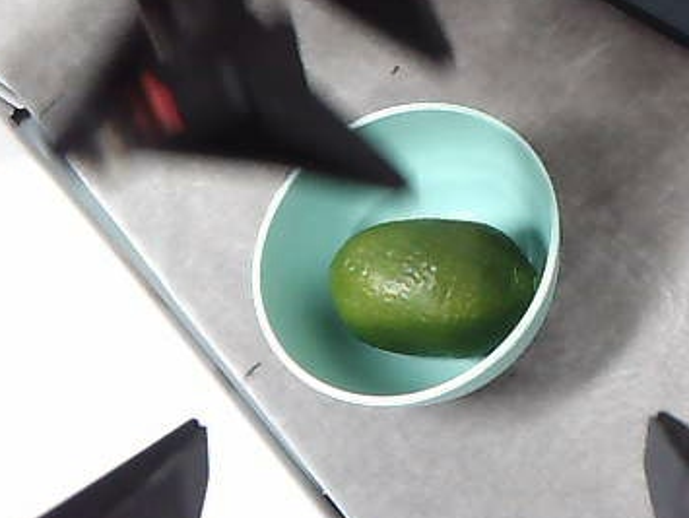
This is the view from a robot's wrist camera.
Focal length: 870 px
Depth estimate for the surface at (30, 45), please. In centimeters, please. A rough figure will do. ~54 cm
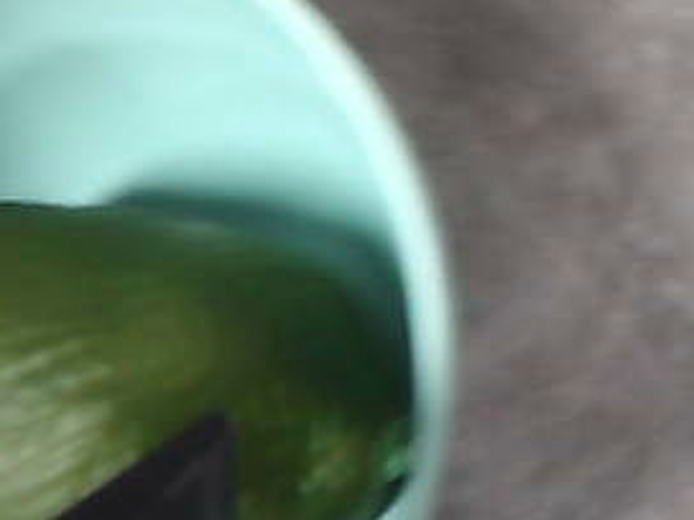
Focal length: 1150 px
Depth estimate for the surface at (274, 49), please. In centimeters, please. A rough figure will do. ~16 cm
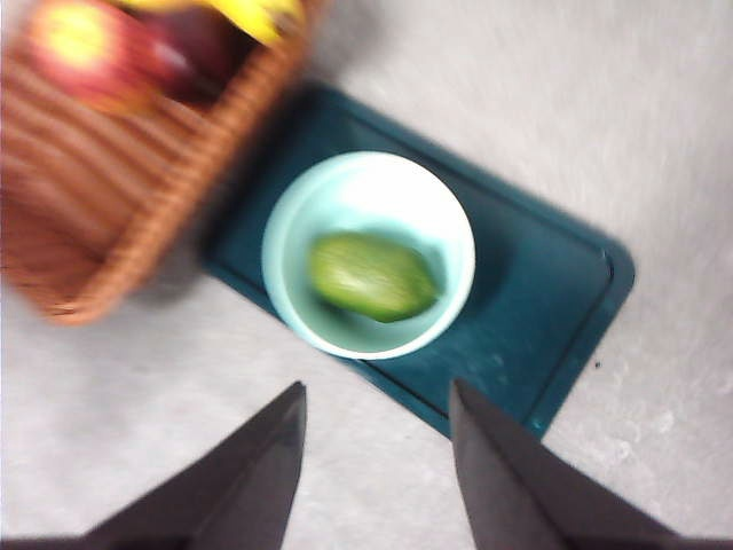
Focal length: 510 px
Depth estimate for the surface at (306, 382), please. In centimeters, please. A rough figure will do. ~35 cm
